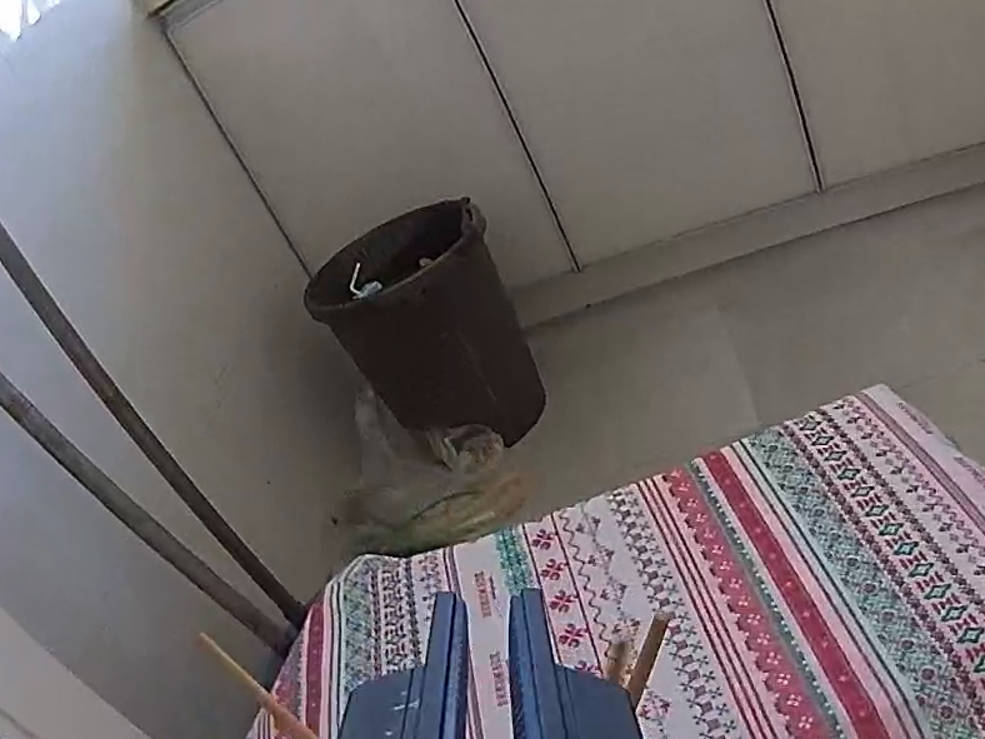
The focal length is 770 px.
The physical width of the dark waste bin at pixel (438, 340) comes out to twenty-two centimetres.
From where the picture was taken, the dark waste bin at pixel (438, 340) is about ninety-four centimetres away.
